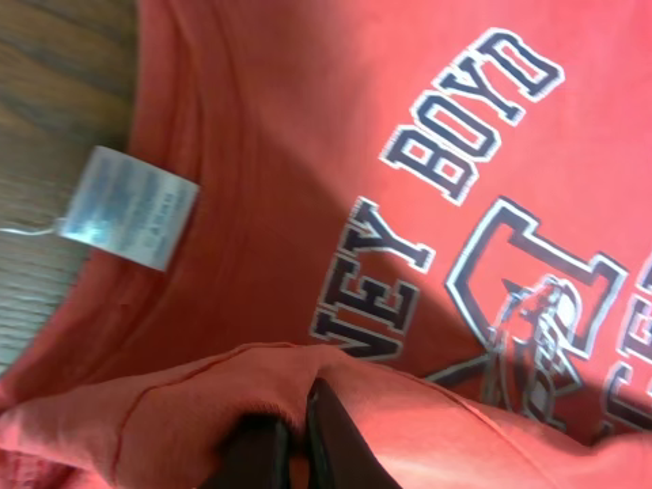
Looking at the surface at <435, 306> and the surface at <42, 359>, what sits nearer the lens is the surface at <42, 359>.
The estimated depth of the surface at <408, 372> from the camera is 20.0 cm.
The surface at <334, 314> appears at a camera distance of 18.3 cm.
